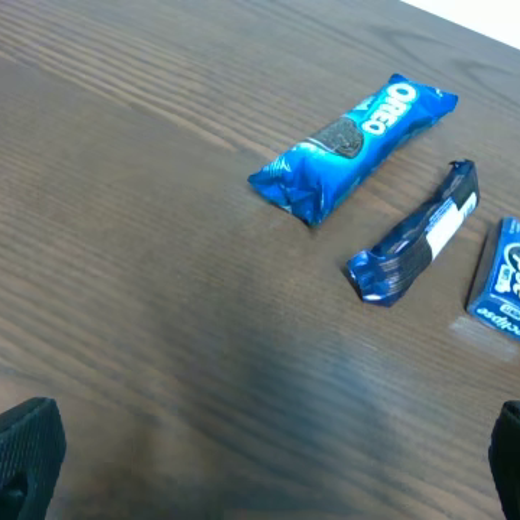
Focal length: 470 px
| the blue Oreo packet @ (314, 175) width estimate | 4 centimeters |
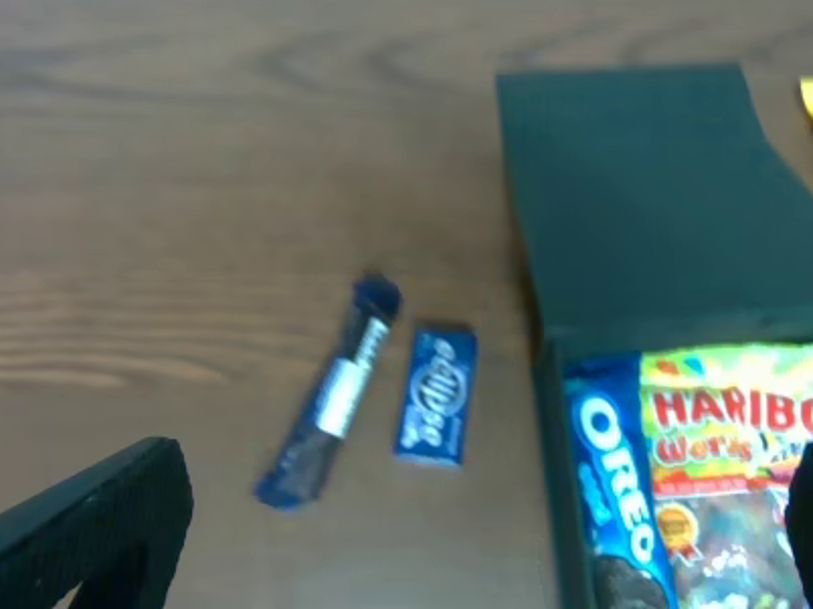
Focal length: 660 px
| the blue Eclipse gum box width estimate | 4 centimeters |
